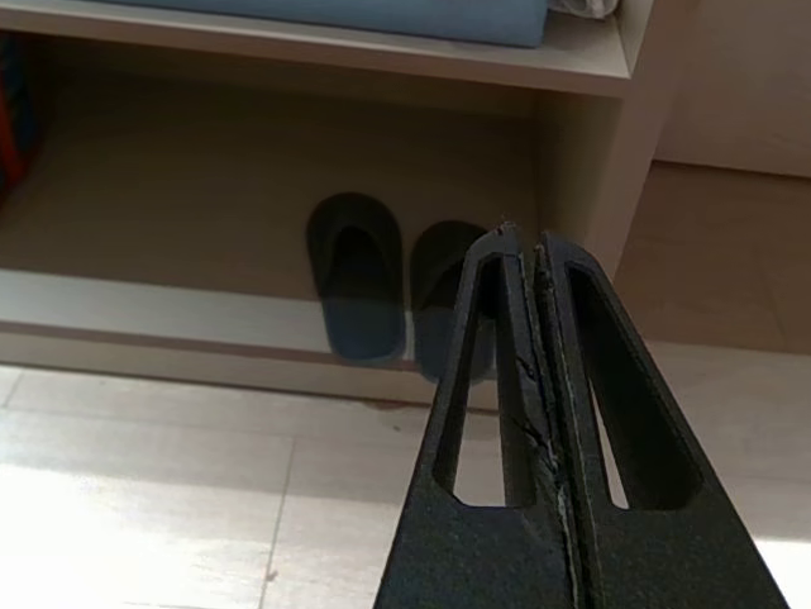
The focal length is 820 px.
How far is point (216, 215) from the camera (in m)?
0.990
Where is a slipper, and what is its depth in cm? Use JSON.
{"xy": [353, 233], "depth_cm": 92.2}
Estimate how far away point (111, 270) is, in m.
0.908
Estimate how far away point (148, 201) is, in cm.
99.4
